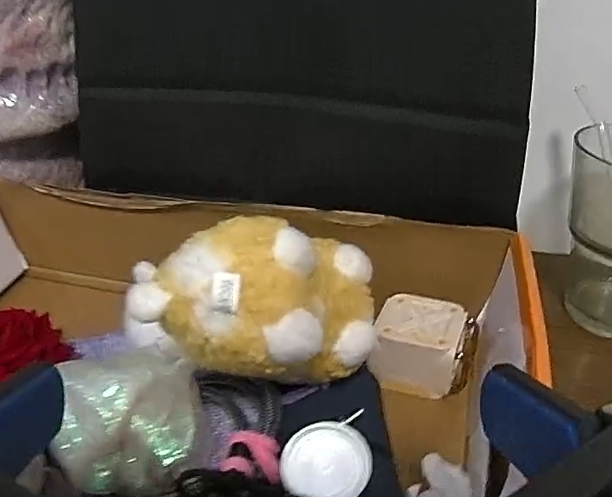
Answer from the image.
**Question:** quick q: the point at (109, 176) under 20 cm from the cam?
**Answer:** No.

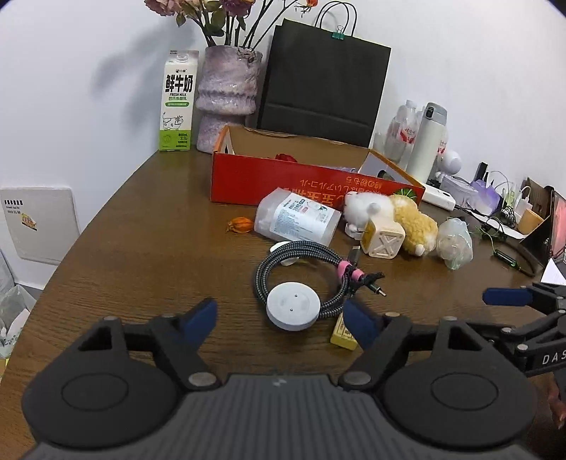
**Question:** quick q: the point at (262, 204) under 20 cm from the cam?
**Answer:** No.

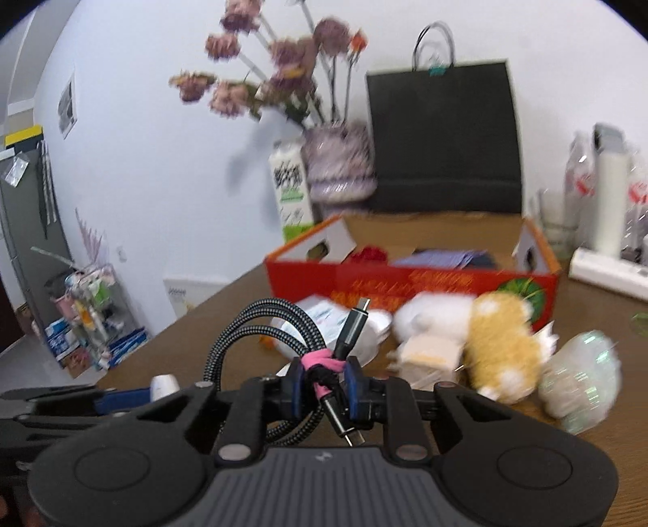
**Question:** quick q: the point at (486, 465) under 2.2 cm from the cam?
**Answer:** No.

